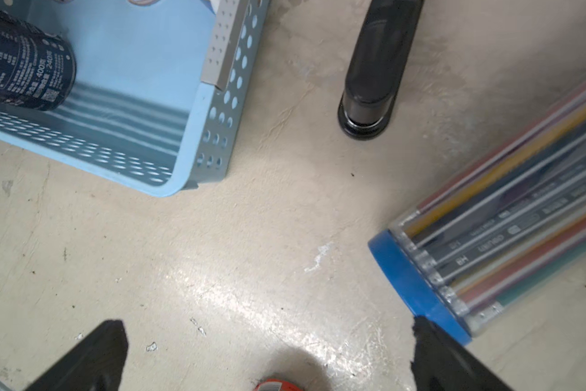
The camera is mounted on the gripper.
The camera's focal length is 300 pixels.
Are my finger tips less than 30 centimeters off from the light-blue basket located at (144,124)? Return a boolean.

true

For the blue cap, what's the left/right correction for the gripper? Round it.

right: 7 centimeters

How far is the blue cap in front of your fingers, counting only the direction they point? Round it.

5 centimeters

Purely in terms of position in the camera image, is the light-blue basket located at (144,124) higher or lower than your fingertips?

higher

